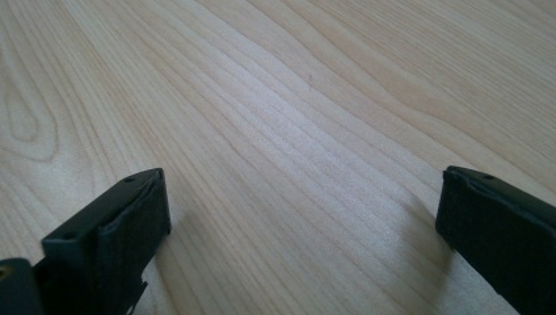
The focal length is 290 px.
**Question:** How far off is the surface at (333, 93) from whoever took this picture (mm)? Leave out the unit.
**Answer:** 124

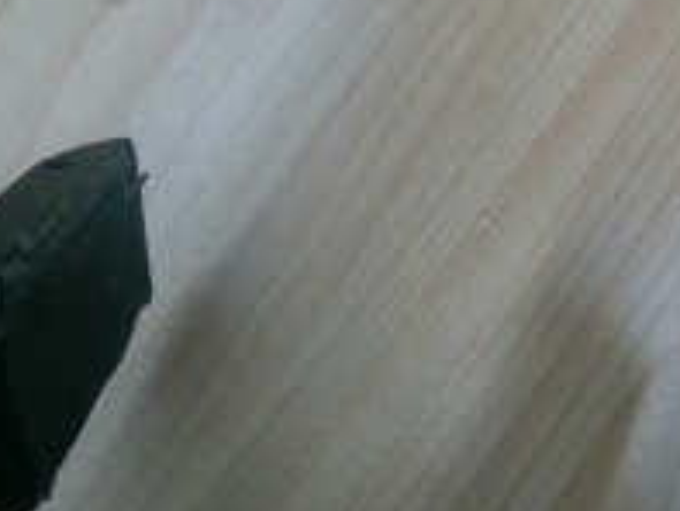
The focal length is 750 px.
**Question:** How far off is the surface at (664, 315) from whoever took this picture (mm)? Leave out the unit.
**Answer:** 116

